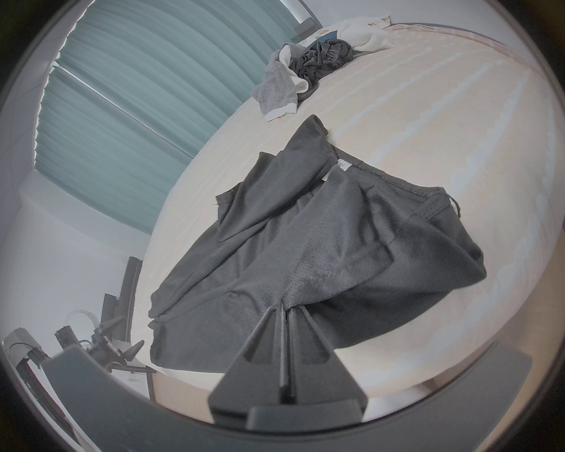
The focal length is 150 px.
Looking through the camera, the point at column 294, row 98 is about 28.2 centimetres away.
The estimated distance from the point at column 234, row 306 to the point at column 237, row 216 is 12.1 centimetres.
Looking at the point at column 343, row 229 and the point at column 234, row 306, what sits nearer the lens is the point at column 343, row 229.
